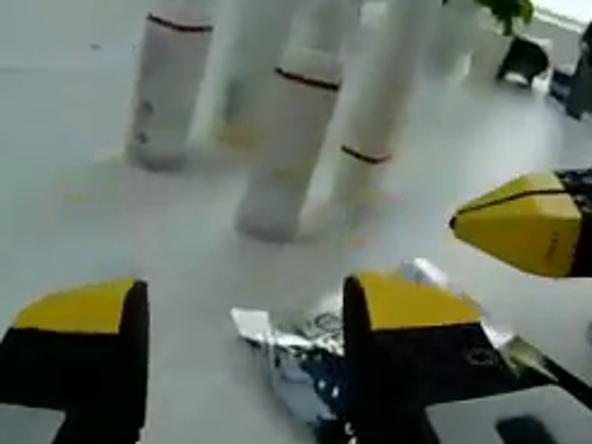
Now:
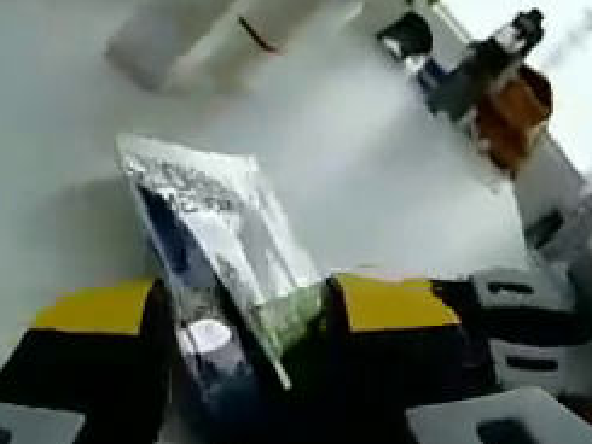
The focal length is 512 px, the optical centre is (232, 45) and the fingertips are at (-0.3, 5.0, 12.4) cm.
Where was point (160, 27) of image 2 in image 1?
[266, 195]
